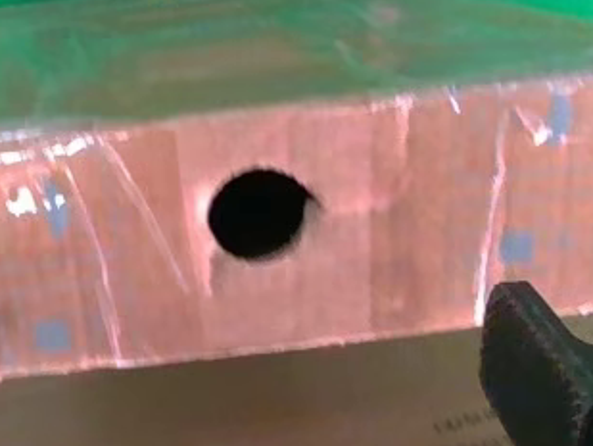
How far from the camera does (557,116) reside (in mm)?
171

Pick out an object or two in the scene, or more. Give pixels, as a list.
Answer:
- round hole upward (250,227)

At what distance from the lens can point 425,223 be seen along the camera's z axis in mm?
169

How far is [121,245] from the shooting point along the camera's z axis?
157 mm

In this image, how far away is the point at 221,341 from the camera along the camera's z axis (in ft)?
0.57

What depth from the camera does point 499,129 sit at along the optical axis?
0.548 ft

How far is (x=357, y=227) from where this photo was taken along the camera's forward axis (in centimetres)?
16.8
